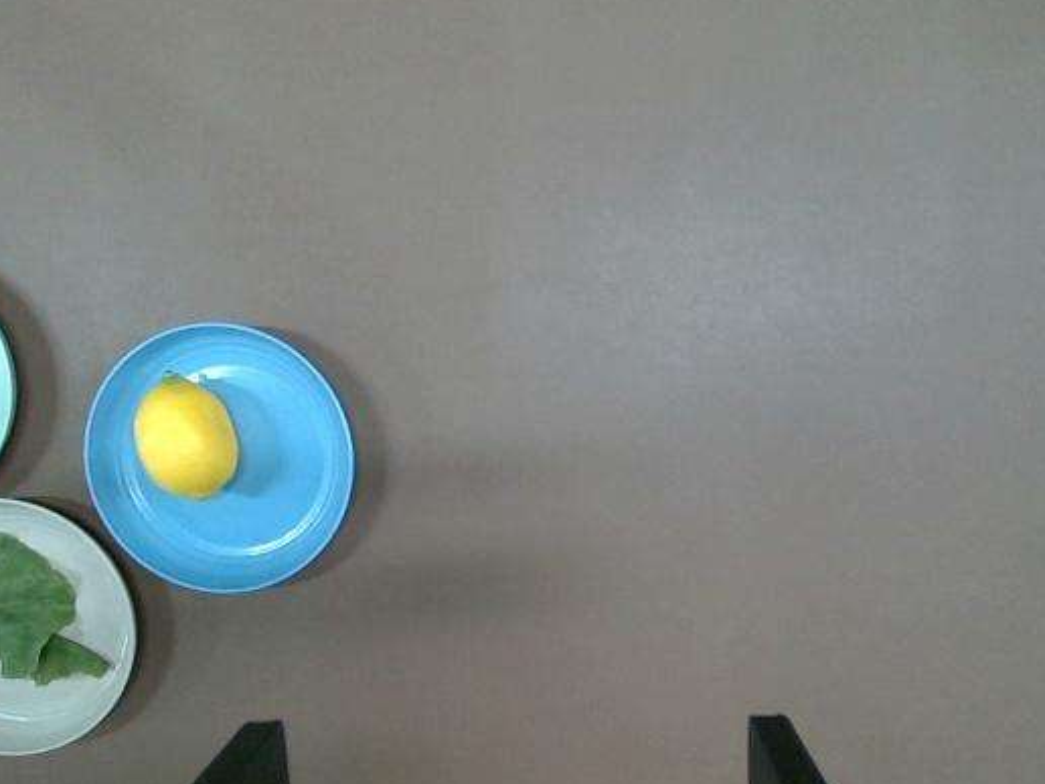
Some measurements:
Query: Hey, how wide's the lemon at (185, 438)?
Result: 0.079m
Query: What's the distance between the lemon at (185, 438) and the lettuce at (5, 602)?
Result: 0.212m
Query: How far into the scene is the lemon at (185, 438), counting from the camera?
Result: 0.524m
